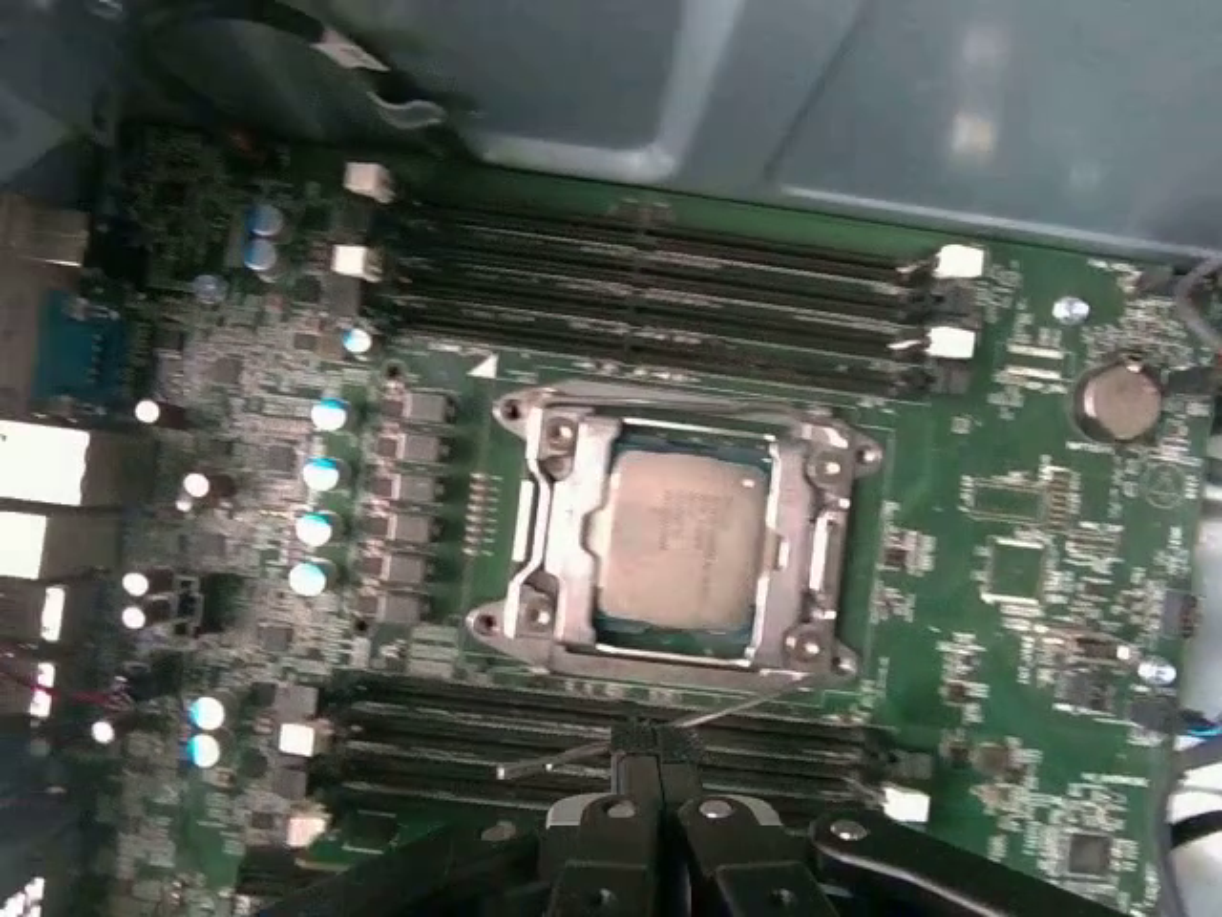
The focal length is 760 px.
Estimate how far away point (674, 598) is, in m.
0.194
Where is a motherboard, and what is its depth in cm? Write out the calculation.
Pixel: (537, 459)
Endpoints: (126, 521), (1196, 521)
Size in pixels = 1196 - 126 = 1070 px
True size ≈ 29.1 cm
Depth = focal length * true size / size in pixels = 760 * 29.1 / 1070 = 20.7 cm
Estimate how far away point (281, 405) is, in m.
0.199
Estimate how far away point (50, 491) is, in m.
0.167
